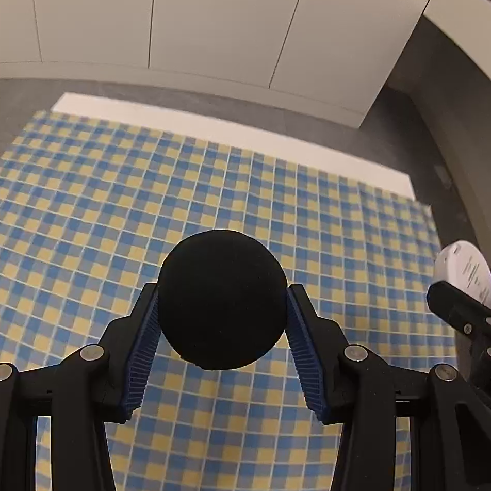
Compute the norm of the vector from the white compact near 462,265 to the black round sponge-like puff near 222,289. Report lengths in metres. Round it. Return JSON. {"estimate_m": 0.15}
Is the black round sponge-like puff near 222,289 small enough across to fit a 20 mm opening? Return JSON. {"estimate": false}
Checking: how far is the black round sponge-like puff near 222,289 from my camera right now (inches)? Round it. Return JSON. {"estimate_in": 4}
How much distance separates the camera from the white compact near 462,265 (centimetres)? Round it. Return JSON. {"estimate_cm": 14}
